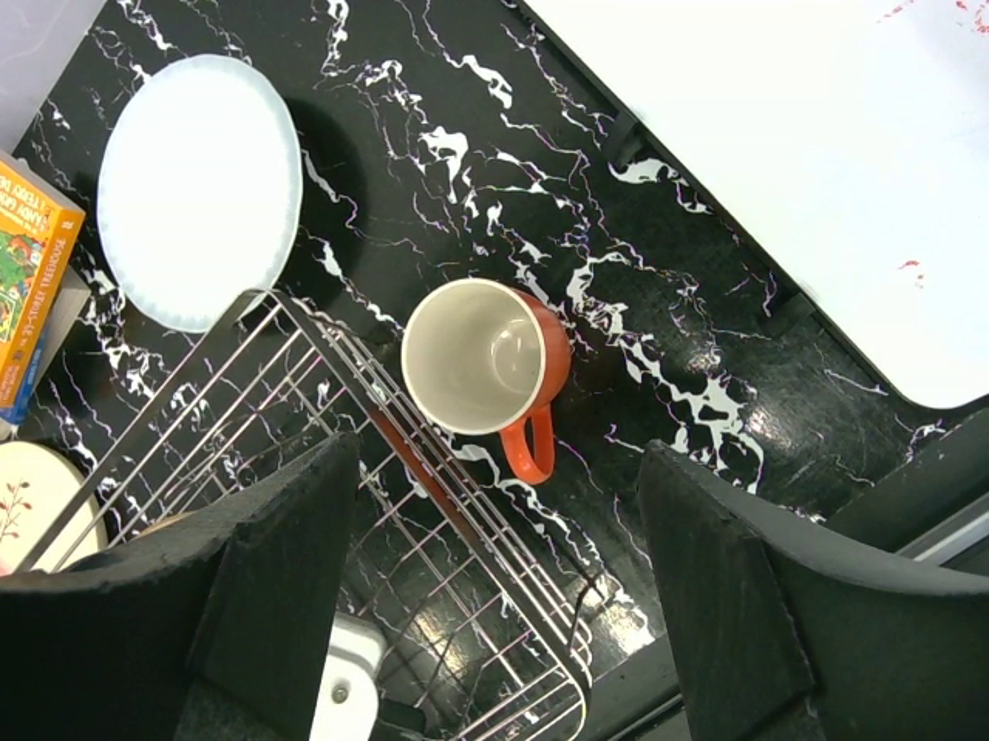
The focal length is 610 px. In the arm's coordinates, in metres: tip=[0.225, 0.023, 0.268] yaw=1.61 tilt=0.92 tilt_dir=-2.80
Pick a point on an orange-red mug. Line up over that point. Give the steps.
Orange-red mug: pixel (482, 357)
Where the gripper would land: (650, 403)
Gap right in the image ~ -0.108 m
Gap up in the image ~ 0.031 m
Image right, in the arm's axes = (cos(yaw), sin(yaw)) = (cos(1.61), sin(1.61)) = (-0.039, 0.999)
Image up, in the arm's axes = (-sin(yaw), cos(yaw)) = (-0.999, -0.039)
Move = gap right * image right + gap up * image up = -0.108 * (-0.039, 0.999) + 0.031 * (-0.999, -0.039) = (-0.027, -0.109) m
Target = tip + move = (0.225, 0.023) + (-0.027, -0.109) = (0.198, -0.086) m
Length of the move = sqrt((-0.027)**2 + (-0.109)**2) = 0.112 m
Lined up already (within 0.02 m)? 0.112 >= 0.02, so no
